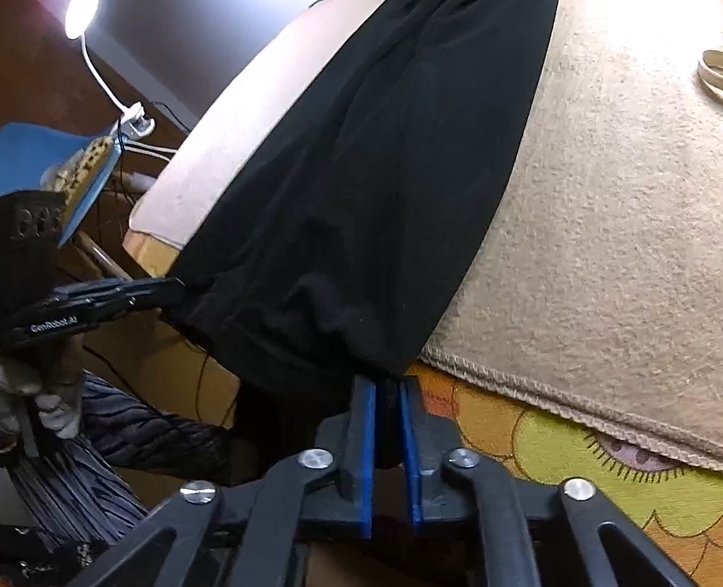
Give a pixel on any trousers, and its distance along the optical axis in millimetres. (372, 166), 167 mm
